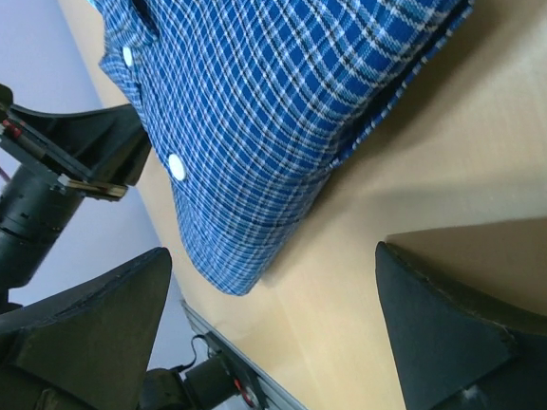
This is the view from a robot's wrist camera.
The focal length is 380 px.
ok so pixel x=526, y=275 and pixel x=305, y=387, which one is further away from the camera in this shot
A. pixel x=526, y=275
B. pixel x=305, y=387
B
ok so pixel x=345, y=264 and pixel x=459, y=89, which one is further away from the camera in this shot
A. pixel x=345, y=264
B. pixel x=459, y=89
A
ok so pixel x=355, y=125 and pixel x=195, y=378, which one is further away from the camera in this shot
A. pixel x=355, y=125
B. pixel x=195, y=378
B
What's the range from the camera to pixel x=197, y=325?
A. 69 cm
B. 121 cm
A
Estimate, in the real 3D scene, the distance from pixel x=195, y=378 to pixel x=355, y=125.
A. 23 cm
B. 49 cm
B
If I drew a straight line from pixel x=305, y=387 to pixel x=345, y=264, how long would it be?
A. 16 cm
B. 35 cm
A
